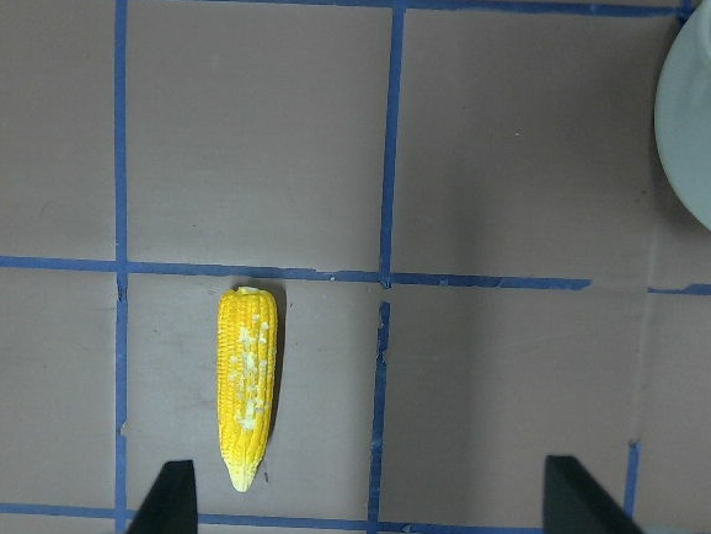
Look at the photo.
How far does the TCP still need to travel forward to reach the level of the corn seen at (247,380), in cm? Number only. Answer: 31.4
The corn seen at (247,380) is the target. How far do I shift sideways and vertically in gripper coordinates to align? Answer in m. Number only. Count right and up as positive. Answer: (-0.076, -0.075)
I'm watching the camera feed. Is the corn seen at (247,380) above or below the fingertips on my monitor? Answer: above
